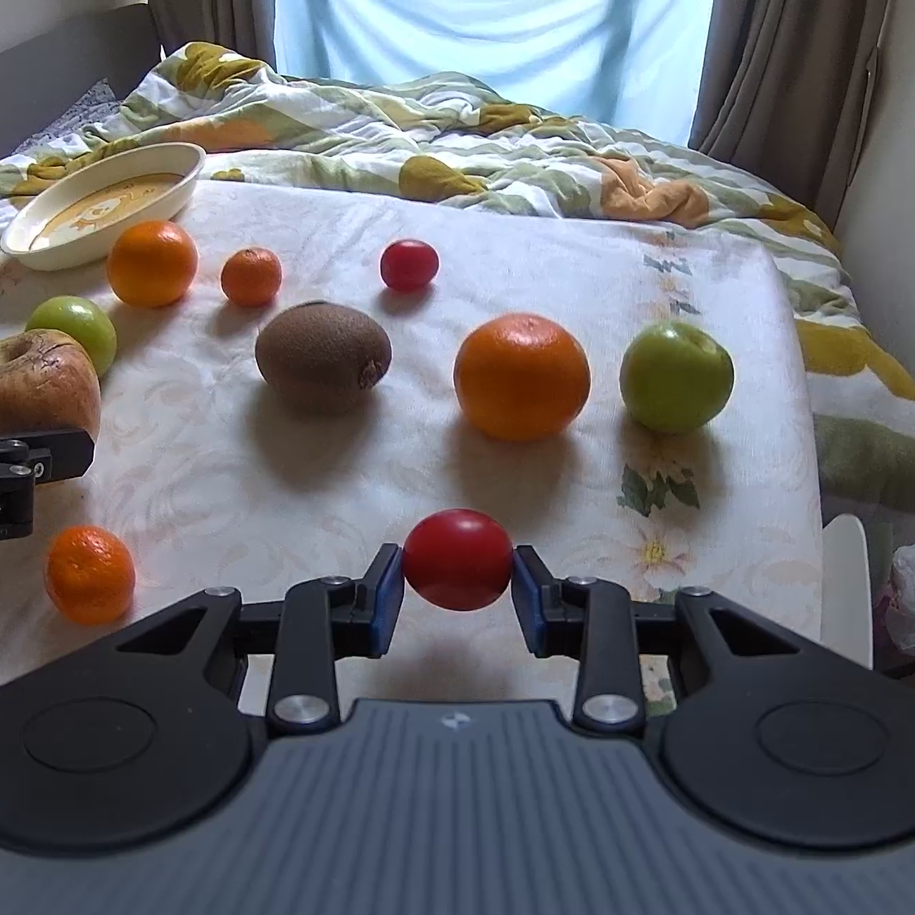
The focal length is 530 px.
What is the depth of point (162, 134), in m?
0.810
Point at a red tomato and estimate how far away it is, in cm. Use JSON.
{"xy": [458, 560], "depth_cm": 12.4}
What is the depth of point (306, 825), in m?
0.038
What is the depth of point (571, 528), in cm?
19.6
